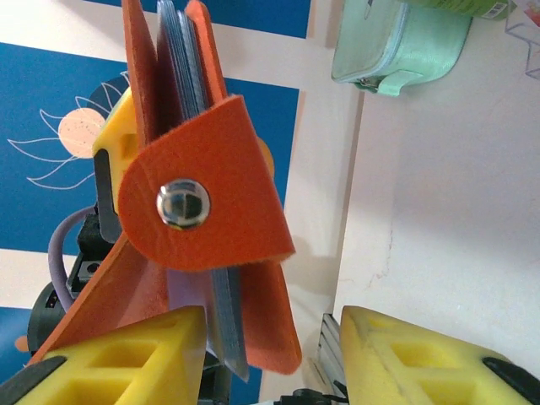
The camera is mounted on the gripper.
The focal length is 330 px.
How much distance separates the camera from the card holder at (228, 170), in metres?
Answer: ~0.066 metres
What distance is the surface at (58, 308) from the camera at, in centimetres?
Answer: ~20.6 centimetres
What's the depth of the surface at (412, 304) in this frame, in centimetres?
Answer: ~42.5 centimetres
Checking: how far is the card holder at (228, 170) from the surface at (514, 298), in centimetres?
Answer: ~31.5 centimetres
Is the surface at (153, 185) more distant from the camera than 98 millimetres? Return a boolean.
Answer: false
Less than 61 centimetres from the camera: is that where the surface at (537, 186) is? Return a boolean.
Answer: true
